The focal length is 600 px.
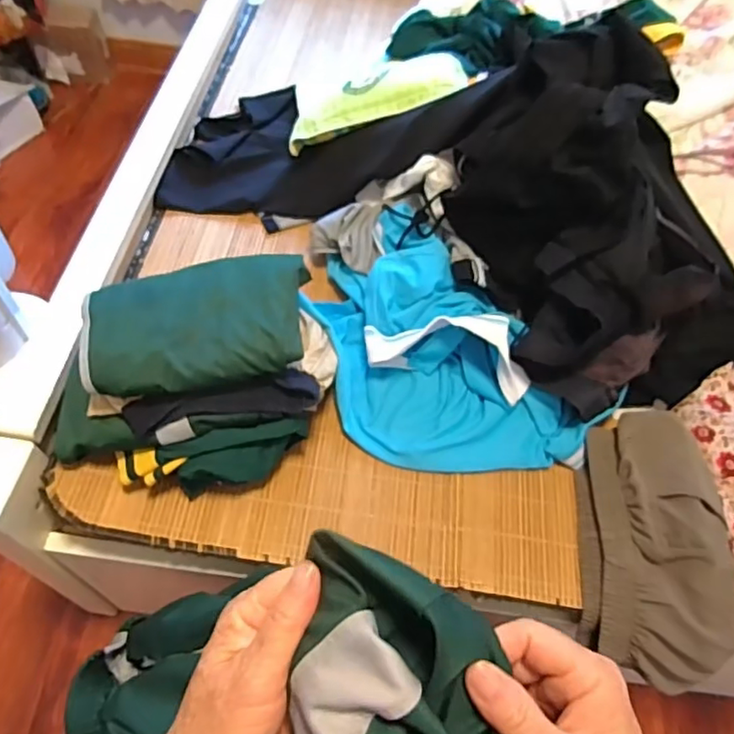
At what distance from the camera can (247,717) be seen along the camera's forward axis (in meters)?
0.276

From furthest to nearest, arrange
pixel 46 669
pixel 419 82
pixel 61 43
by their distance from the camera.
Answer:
pixel 61 43 > pixel 46 669 > pixel 419 82

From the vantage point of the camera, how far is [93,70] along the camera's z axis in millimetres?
1680

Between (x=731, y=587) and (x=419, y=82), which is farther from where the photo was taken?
(x=419, y=82)

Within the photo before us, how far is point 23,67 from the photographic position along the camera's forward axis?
5.166ft

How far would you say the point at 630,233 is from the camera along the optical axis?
2.347ft

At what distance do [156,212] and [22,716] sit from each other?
838mm

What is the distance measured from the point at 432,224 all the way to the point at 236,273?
29.0cm

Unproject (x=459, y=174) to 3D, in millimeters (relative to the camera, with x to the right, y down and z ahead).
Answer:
(123, -256, 799)

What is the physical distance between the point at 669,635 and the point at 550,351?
1.138 feet

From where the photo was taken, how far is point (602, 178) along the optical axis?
2.232ft

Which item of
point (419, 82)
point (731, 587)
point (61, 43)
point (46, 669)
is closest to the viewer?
point (731, 587)

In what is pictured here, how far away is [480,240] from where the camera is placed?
79.8cm

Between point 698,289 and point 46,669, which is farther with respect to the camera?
point 46,669

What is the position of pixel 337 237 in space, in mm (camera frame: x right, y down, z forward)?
(-41, -184, 854)

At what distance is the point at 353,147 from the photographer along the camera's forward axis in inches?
35.59

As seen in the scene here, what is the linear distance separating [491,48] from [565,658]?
907 mm

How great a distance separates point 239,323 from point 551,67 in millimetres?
443

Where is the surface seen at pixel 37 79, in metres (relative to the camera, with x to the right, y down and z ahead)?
(-0.888, -0.774, 1.618)

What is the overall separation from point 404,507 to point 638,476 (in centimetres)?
27.9

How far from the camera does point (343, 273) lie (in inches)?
34.05

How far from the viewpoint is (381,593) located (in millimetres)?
289

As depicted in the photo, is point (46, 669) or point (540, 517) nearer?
point (540, 517)
